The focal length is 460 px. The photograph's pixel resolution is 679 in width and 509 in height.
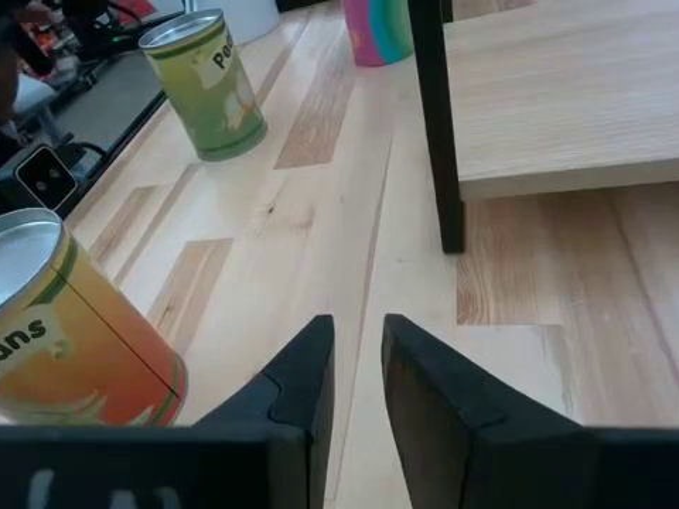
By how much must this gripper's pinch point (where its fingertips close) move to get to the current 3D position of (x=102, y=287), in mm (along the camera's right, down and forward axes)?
(-99, -6, 67)

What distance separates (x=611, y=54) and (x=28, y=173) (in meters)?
0.409

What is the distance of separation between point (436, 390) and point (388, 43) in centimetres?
41.0

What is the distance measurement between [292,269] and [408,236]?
6.9 centimetres

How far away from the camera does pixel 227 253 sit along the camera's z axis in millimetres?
291

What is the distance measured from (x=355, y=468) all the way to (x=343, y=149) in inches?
9.18

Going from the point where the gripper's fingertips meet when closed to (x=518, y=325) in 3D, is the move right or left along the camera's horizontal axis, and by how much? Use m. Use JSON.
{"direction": "right", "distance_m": 0.073}

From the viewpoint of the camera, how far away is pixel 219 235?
30.7cm

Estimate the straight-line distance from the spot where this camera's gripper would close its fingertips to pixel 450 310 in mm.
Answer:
119

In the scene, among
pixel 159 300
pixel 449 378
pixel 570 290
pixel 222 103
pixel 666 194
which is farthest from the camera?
pixel 222 103

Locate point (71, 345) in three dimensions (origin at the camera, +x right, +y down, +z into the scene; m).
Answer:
(-0.098, 0.033, 0.161)

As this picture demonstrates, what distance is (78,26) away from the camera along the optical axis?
689mm

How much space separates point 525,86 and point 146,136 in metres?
0.360

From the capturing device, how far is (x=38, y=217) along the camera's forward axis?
0.575 feet

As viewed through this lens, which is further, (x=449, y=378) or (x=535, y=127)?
(x=535, y=127)

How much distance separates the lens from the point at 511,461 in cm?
4.9

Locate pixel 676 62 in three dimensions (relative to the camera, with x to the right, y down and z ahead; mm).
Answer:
(169, -96, 238)

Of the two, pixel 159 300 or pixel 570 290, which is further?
pixel 159 300

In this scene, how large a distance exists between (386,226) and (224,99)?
7.06 inches

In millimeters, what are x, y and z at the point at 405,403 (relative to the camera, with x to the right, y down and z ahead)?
(12, 27, 85)

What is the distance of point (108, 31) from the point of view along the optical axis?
707 millimetres

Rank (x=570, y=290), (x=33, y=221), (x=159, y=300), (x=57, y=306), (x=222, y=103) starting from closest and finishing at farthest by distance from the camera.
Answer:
(x=57, y=306) → (x=33, y=221) → (x=570, y=290) → (x=159, y=300) → (x=222, y=103)

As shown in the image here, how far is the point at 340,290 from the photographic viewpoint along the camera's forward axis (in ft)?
0.803

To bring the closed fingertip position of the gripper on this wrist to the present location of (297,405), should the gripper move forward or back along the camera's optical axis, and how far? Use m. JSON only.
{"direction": "back", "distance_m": 0.046}

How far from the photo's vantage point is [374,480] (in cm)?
17.2

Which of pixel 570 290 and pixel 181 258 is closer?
pixel 570 290

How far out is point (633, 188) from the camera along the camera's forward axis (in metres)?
0.244
